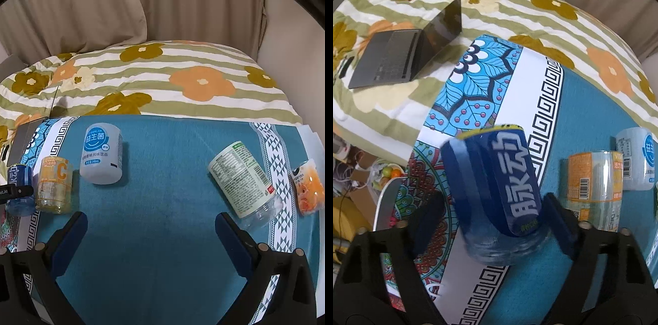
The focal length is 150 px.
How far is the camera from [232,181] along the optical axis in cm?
16.9

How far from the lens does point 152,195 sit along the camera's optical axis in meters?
0.215

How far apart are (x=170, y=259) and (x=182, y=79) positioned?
26.56 inches

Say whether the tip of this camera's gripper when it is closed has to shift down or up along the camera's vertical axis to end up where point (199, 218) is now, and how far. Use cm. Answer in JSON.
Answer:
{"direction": "down", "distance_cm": 3.4}

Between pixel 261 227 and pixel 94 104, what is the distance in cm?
70.4

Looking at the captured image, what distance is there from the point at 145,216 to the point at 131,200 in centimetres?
3.0

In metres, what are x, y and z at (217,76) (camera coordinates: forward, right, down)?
(0.625, 0.273, -0.417)

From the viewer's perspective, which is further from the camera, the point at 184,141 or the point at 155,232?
the point at 184,141

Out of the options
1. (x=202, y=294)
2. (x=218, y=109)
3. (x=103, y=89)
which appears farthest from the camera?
(x=103, y=89)

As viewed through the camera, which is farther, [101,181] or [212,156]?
[212,156]

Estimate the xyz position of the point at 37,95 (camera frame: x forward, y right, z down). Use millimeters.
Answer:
(686, -800, -463)

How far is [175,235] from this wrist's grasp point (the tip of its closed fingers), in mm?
87

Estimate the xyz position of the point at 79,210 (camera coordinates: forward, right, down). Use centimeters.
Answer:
(20.8, -12.9, 7.5)

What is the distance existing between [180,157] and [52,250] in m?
0.212

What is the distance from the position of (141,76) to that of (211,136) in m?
0.557

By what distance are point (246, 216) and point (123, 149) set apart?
21.3cm

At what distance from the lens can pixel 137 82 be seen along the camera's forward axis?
628 millimetres

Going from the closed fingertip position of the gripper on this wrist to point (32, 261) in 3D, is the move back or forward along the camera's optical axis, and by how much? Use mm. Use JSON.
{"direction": "back", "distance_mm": 85}

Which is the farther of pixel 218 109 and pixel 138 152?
pixel 218 109

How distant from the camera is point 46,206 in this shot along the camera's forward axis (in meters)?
0.166

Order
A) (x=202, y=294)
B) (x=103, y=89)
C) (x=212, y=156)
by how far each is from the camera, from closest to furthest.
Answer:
(x=202, y=294) < (x=212, y=156) < (x=103, y=89)

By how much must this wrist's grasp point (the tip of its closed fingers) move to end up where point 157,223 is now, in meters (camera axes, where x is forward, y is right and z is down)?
(0.071, 0.003, 0.040)

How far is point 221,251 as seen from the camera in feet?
0.571

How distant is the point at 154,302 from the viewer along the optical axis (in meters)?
0.144

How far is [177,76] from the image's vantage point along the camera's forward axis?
0.629m

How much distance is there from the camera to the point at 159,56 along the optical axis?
709 mm

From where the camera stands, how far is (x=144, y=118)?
286 millimetres
